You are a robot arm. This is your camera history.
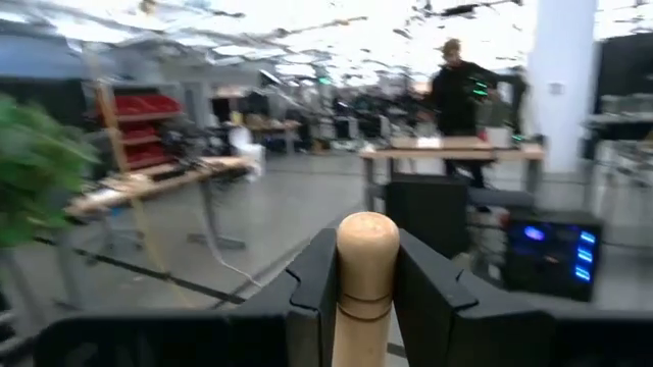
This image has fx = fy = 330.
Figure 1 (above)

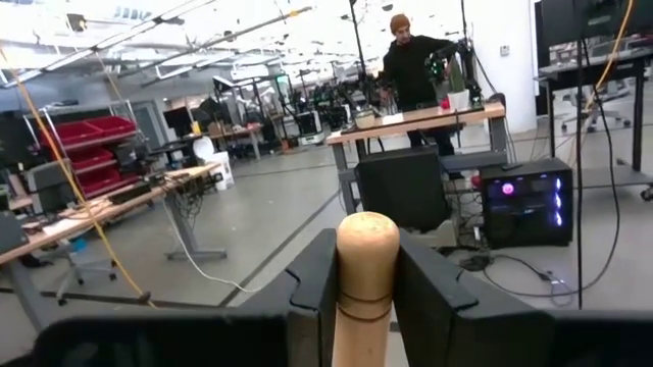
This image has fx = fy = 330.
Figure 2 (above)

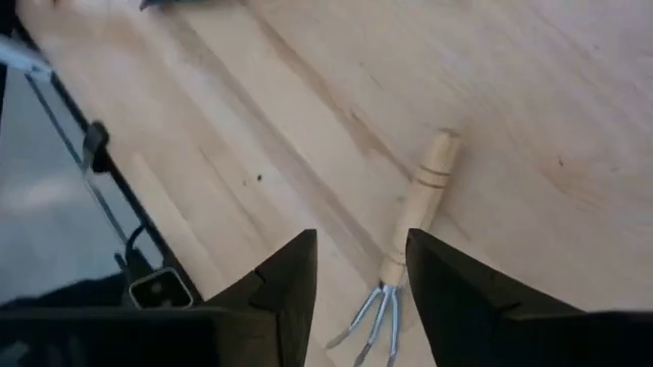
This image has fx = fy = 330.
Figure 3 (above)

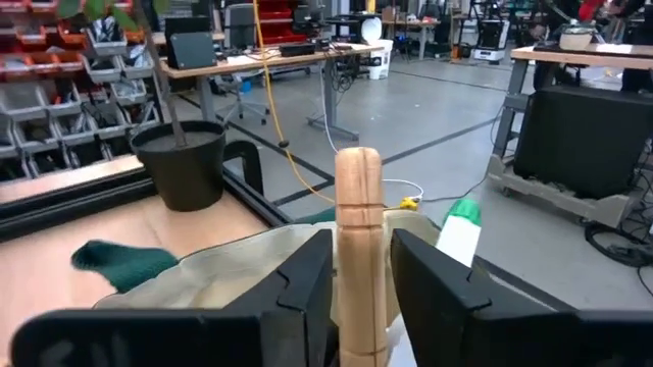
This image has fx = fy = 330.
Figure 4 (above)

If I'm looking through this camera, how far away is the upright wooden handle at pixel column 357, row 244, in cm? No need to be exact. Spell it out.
Eleven centimetres.
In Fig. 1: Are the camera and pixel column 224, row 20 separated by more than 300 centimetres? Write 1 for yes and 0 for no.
1
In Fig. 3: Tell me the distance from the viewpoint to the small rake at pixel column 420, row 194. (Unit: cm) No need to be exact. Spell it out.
Eighteen centimetres.
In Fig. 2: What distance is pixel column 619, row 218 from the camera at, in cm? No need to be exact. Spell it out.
Two hundred nine centimetres.
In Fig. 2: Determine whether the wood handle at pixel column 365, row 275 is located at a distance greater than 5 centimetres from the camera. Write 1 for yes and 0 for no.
1
